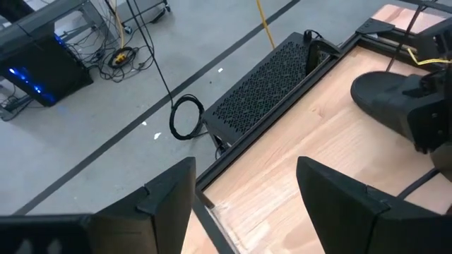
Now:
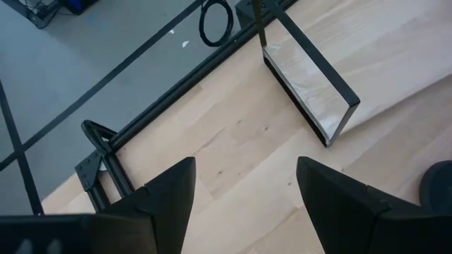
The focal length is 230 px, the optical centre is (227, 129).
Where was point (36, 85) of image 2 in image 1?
out of view
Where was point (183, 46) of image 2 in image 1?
[155, 137]
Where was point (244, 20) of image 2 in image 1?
[211, 128]
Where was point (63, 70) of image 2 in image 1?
[22, 165]
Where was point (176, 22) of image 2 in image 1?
[148, 115]
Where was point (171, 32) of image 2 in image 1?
[144, 123]
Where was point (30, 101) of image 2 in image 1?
out of view
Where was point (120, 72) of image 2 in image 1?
[85, 166]
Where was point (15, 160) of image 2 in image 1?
out of view
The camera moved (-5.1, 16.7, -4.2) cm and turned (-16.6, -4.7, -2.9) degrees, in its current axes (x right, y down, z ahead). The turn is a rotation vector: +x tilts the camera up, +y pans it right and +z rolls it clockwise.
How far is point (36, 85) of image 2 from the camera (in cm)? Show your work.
Match in image 1: out of view, so can't triangulate
Depth by eye ≈ 188.3 cm
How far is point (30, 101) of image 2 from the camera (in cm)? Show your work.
Match in image 1: out of view, so can't triangulate
Depth by eye ≈ 184.2 cm
